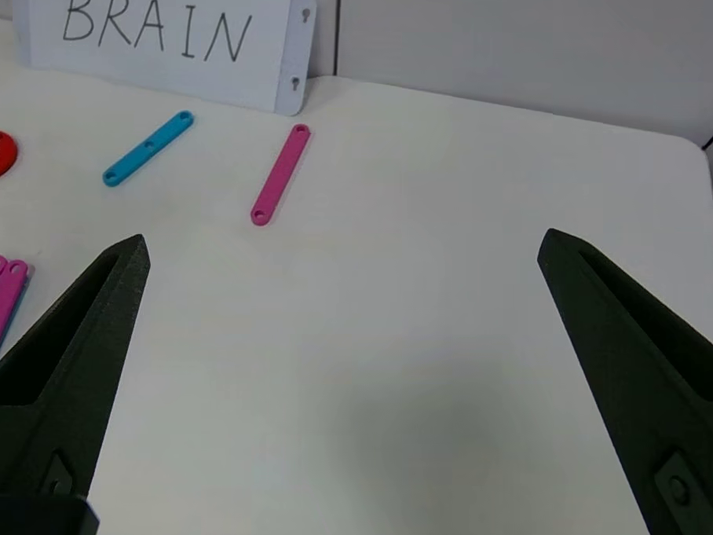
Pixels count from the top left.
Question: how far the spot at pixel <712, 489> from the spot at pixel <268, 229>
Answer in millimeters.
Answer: As the crow flies, the spot at pixel <712, 489> to the spot at pixel <268, 229> is 416 mm.

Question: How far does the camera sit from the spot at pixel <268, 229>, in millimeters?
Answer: The distance between the lens and the spot at pixel <268, 229> is 466 mm.

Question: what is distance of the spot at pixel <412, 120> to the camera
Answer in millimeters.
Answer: The spot at pixel <412, 120> appears at a camera distance of 545 mm.

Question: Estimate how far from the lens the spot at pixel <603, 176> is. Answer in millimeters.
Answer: Along the camera's viewing axis, the spot at pixel <603, 176> is 525 mm out.

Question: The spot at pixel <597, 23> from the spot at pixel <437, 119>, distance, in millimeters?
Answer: Between the spot at pixel <597, 23> and the spot at pixel <437, 119>, the distance is 161 mm.

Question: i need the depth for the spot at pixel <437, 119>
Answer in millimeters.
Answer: Relative to the camera, the spot at pixel <437, 119> sits at a depth of 549 mm.

